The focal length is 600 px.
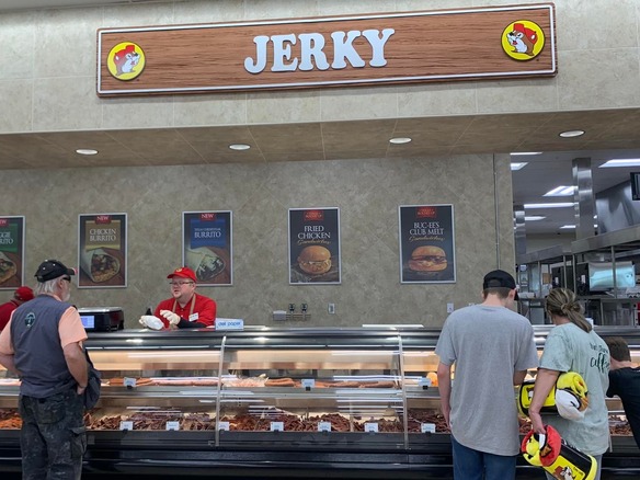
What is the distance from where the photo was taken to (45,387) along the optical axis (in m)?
3.00

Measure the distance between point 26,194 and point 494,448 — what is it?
569cm

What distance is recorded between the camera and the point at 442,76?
15.9ft

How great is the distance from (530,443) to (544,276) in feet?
30.5

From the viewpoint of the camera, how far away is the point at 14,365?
309 cm

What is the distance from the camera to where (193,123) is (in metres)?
4.92

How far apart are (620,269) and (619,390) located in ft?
18.7

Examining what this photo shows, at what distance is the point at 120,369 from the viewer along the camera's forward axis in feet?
12.4

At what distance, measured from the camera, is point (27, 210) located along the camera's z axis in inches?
258

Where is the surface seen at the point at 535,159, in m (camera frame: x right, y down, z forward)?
(3.02, -1.14, 8.72)

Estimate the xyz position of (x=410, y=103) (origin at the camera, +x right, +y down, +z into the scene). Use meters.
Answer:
(0.72, -1.09, 4.85)

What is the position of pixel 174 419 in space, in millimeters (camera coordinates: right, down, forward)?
(-881, 1088, 3602)

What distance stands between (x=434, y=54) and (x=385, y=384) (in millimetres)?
2695

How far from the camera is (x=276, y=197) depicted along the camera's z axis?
255 inches

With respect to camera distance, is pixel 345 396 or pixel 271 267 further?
pixel 271 267

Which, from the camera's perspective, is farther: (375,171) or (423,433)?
(375,171)

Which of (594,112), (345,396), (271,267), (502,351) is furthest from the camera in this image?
(271,267)

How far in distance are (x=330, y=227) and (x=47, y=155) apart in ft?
9.69

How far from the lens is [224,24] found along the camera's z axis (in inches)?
196

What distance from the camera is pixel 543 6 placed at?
4.86m

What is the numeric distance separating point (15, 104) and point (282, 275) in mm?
3042

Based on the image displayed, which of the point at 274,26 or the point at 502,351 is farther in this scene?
the point at 274,26

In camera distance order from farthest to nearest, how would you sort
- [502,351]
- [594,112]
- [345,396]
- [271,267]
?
[271,267] → [594,112] → [345,396] → [502,351]
